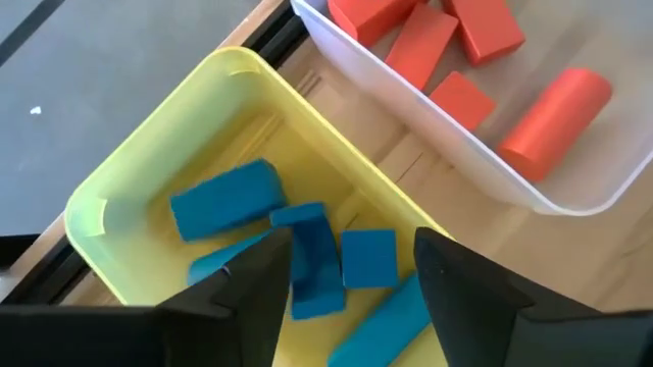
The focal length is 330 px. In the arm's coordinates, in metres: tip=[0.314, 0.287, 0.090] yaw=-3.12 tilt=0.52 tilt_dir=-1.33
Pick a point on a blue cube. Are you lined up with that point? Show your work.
Blue cube: at (368, 245)
Spot straight below the gripper: (364, 242)
Offset right in the image ≈ 0.002 m
Offset up in the image ≈ -0.001 m
Image right, in the arm's axes = (cos(yaw), sin(yaw)) = (cos(-3.12), sin(-3.12)) = (-1.000, -0.022)
Image up, in the arm's axes = (-sin(yaw), cos(yaw)) = (0.022, -1.000)
Move = offset right × image right + offset up × image up = 0.002 × (-1.000, -0.022) + (-0.001) × (0.022, -1.000) = (-0.002, 0.001) m
Target = tip + move = (0.314, 0.287) + (-0.002, 0.001) = (0.312, 0.288) m
Length of the move = √((-0.002)² + 0.001²) = 0.002 m
Lined up (within 0.02 m)? 0.002 < 0.02, so yes
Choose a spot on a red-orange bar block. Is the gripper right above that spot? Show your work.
Red-orange bar block: at (463, 101)
Spot straight below the gripper: (364, 242)
Offset right in the image ≈ 0.056 m
Offset up in the image ≈ 0.076 m
Image right, in the arm's axes = (cos(yaw), sin(yaw)) = (cos(-3.12), sin(-3.12)) = (-1.000, -0.022)
Image up, in the arm's axes = (-sin(yaw), cos(yaw)) = (0.022, -1.000)
Move = offset right × image right + offset up × image up = 0.056 × (-1.000, -0.022) + 0.076 × (0.022, -1.000) = (-0.054, -0.077) m
Target = tip + move = (0.314, 0.287) + (-0.054, -0.077) = (0.260, 0.210) m
Length of the move = √((-0.054)² + (-0.077)²) = 0.094 m
Lined up (within 0.02 m)? 0.094 ≥ 0.02, so no
